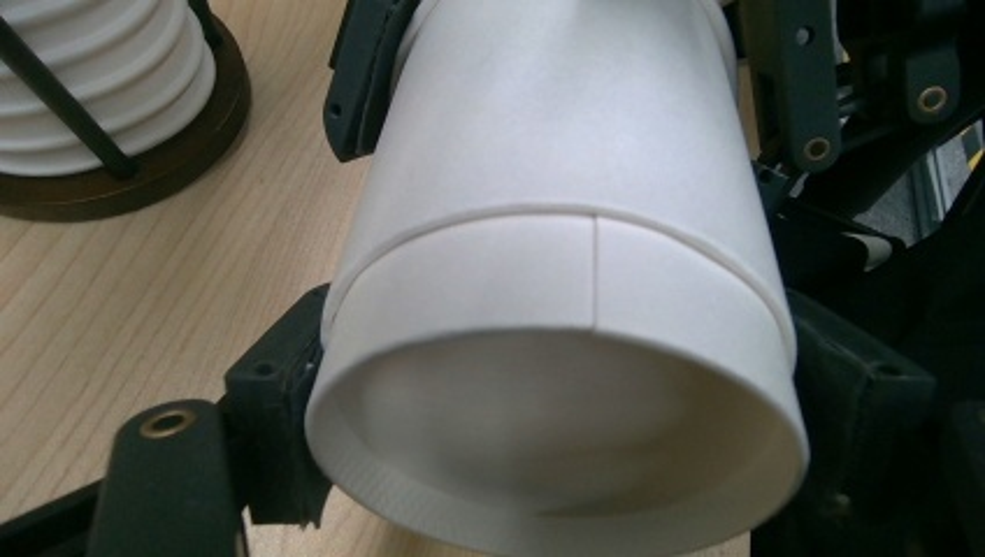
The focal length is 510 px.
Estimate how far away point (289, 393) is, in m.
0.067
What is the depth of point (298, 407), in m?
0.069
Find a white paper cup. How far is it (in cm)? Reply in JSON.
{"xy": [556, 411], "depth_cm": 7.2}
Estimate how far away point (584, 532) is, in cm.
8.5
